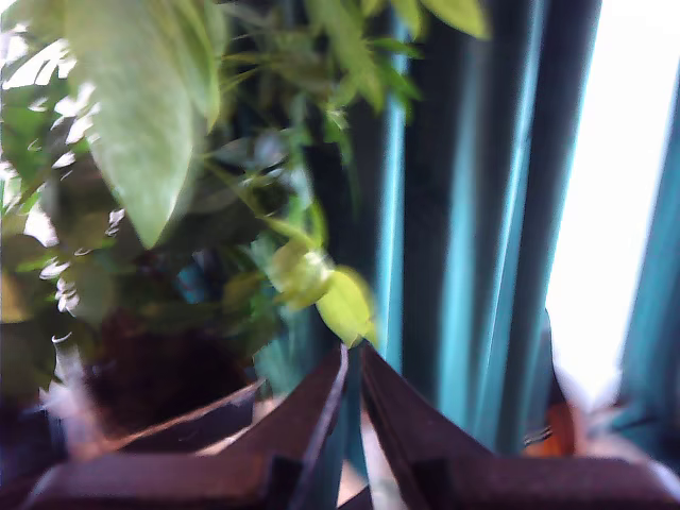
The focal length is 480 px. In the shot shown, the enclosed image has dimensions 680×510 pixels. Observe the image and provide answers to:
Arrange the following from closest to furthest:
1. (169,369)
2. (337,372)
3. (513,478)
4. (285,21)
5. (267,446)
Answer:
(513,478), (267,446), (337,372), (285,21), (169,369)

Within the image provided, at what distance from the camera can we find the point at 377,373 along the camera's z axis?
110 millimetres

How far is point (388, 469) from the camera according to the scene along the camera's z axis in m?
0.090

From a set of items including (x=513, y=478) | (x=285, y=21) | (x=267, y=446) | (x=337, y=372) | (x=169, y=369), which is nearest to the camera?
(x=513, y=478)

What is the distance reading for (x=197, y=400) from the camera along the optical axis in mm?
416

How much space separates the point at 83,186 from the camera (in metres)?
0.325

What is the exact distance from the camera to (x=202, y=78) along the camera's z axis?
0.525ft

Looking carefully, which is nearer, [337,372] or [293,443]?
[293,443]

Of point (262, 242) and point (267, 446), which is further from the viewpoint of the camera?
point (262, 242)

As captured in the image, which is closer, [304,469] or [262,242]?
[304,469]

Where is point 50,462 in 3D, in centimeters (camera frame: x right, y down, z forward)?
(-22.0, 15.5, 36.0)

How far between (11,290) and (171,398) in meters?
0.155

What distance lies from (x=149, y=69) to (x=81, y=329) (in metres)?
0.274

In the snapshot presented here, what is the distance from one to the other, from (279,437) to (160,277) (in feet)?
0.995

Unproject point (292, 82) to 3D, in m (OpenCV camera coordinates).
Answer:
(-0.042, -0.135, 0.377)

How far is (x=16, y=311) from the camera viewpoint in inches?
12.96

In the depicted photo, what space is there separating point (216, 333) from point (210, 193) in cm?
14.4

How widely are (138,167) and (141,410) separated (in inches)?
12.92

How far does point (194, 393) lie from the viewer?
1.396ft

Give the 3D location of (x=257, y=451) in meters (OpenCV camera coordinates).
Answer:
(-0.014, 0.032, 0.079)

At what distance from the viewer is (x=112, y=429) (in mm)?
391

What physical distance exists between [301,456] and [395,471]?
17 mm

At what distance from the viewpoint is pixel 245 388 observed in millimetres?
416
